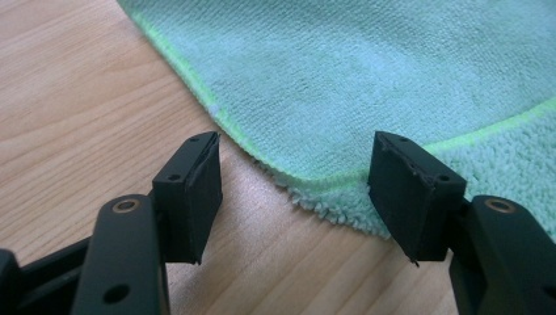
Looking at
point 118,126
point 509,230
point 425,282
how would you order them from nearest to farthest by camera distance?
point 509,230 → point 425,282 → point 118,126

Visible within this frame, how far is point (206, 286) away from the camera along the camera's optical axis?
0.096 m

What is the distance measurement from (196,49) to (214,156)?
2.29 inches

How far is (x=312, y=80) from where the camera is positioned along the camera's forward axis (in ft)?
0.368

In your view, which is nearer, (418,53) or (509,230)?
(509,230)

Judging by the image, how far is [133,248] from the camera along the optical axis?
5.7 cm

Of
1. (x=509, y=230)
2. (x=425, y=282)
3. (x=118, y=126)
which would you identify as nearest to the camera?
(x=509, y=230)

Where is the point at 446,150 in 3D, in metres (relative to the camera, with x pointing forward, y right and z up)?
(0.099, 0.059, 0.003)

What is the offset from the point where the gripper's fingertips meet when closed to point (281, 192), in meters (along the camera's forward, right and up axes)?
(0.000, -0.004, -0.018)

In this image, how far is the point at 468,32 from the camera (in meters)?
0.125

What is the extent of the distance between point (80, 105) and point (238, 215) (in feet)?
0.278

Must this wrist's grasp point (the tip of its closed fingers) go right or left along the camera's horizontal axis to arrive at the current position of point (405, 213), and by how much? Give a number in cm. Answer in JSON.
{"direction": "right", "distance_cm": 2.9}

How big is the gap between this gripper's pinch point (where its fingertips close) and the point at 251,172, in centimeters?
1.9

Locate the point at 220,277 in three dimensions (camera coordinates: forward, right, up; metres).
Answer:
(0.098, -0.020, -0.041)

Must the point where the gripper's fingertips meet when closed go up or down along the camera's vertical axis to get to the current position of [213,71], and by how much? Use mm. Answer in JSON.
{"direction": "up", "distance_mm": 30}

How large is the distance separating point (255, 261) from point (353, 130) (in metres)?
0.058

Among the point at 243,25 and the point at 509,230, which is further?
the point at 243,25

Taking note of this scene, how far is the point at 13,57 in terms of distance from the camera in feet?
0.430

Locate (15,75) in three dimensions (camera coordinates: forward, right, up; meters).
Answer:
(0.127, -0.118, 0.037)

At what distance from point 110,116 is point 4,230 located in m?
0.055

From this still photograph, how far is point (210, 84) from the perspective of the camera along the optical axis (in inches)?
4.34

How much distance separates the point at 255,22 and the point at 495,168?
10.8cm

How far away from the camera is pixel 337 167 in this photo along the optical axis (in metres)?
0.097

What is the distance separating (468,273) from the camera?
0.061 meters

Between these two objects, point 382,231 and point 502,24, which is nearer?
point 382,231

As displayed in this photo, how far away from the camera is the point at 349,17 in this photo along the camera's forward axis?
12.4cm
